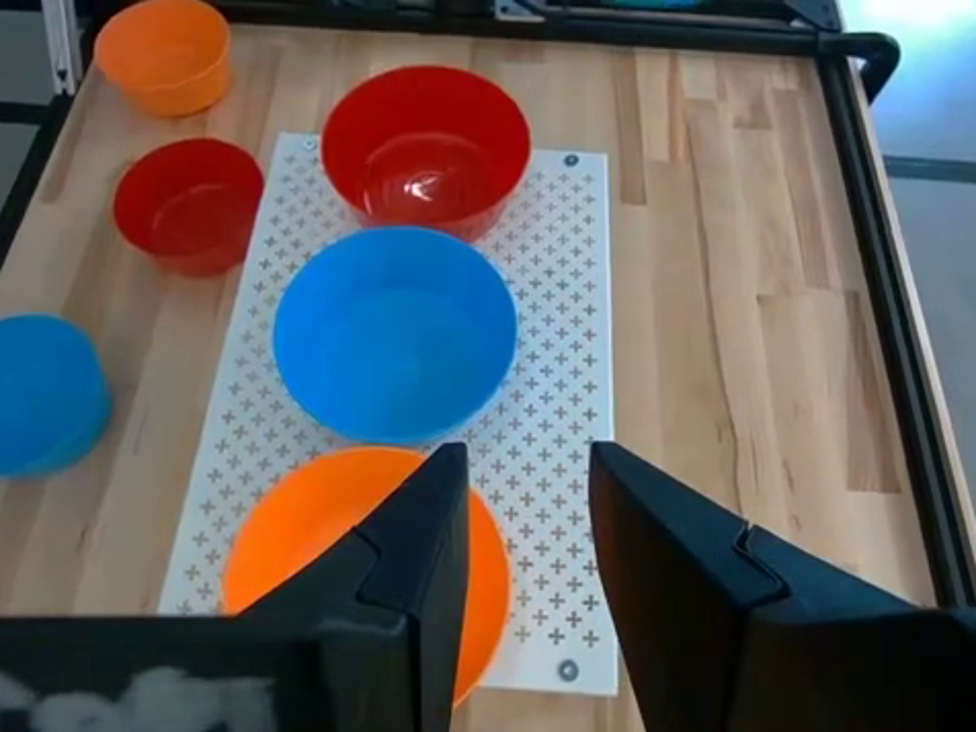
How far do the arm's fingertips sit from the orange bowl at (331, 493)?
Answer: 0.212 metres.
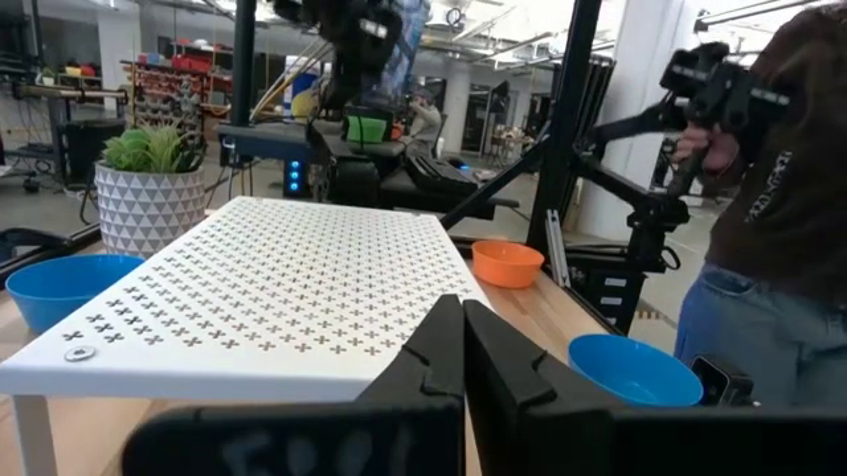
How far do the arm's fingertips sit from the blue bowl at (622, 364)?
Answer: 0.412 metres.
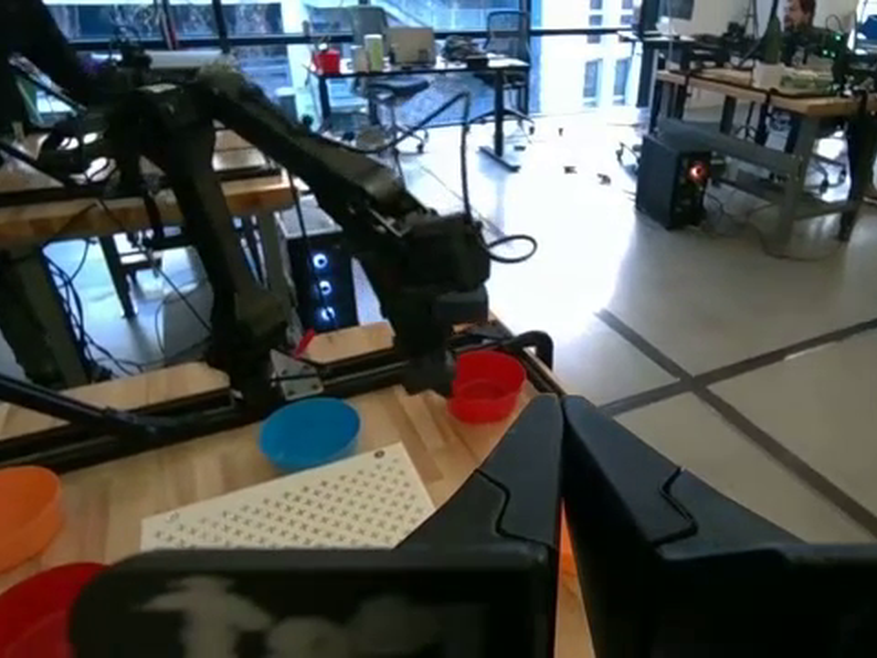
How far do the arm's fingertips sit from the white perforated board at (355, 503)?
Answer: 0.429 metres.
